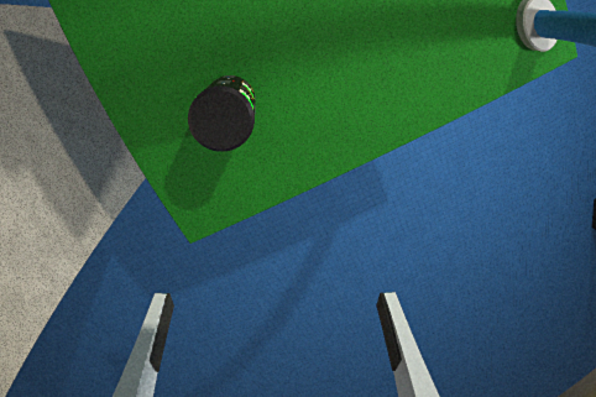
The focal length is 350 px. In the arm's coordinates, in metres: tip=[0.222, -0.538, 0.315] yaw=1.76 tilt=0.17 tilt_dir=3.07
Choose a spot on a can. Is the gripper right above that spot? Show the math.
Can: pixel (223, 114)
Spot straight below the gripper: (262, 117)
Gap right in the image ~ -0.040 m
Gap up in the image ~ 0.030 m
Image right, in the arm's axes = (cos(yaw), sin(yaw)) = (cos(1.76), sin(1.76)) = (-0.188, 0.982)
Image up, in the arm's axes = (-sin(yaw), cos(yaw)) = (-0.982, -0.188)
Move = gap right * image right + gap up * image up = -0.040 * (-0.188, 0.982) + 0.030 * (-0.982, -0.188) = (-0.022, -0.045) m
New position = tip + move = (0.222, -0.538) + (-0.022, -0.045) = (0.200, -0.583) m
Length of the move = sqrt((-0.022)**2 + (-0.045)**2) = 0.050 m
Lined up (within 0.02 m)? 0.050 >= 0.02, so no
